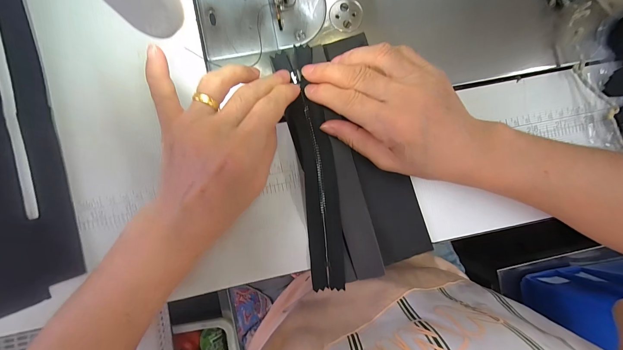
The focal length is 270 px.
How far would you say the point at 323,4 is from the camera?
215 mm

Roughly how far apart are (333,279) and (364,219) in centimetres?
5.4

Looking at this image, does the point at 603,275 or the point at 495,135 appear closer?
the point at 495,135

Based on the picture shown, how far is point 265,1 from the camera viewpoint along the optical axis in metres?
0.210

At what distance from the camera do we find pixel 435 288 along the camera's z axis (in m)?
0.266

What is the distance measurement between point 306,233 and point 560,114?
0.235m

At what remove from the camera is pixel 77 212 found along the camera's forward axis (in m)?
0.200

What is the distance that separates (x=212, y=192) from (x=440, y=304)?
0.204m

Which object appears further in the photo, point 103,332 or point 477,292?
point 477,292

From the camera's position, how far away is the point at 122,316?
0.162m

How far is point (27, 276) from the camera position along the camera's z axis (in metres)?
0.362

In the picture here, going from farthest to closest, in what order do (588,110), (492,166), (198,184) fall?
(588,110)
(492,166)
(198,184)

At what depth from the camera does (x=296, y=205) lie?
212mm

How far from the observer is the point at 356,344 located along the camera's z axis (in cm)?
19.5

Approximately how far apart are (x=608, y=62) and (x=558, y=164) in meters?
0.126

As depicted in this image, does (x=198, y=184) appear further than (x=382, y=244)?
No

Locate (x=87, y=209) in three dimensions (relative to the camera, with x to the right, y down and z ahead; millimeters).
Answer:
(-169, 26, 201)

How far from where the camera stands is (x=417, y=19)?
1.302ft

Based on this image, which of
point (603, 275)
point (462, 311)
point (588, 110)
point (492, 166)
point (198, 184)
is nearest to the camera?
point (198, 184)

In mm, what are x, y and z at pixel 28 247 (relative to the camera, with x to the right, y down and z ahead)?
(-384, 98, 361)

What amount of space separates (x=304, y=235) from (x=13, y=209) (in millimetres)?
395

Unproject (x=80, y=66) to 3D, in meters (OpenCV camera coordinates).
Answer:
(-0.175, -0.082, 0.202)
